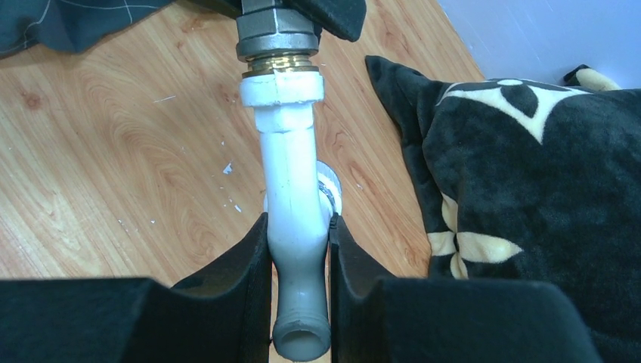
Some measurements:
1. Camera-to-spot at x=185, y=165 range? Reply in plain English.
Looking through the camera, the spot at x=185, y=165 is about 0.318 m away.
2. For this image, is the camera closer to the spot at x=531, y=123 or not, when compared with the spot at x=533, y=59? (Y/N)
Y
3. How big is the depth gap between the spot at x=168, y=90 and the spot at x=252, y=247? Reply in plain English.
The distance from the camera to the spot at x=168, y=90 exceeds that to the spot at x=252, y=247 by 0.227 m.
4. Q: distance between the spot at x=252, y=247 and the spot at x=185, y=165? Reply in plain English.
The distance separating the spot at x=252, y=247 and the spot at x=185, y=165 is roughly 0.245 m.
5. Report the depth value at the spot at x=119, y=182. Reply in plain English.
The distance from the camera to the spot at x=119, y=182 is 0.290 m.
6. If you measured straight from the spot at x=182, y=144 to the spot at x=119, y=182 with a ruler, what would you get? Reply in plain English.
A straight line from the spot at x=182, y=144 to the spot at x=119, y=182 would be 0.066 m long.
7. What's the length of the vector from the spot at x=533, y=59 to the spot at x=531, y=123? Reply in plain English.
Going straight from the spot at x=533, y=59 to the spot at x=531, y=123 covers 0.254 m.
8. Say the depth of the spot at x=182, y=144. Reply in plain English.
By my estimate, the spot at x=182, y=144 is 0.322 m from the camera.
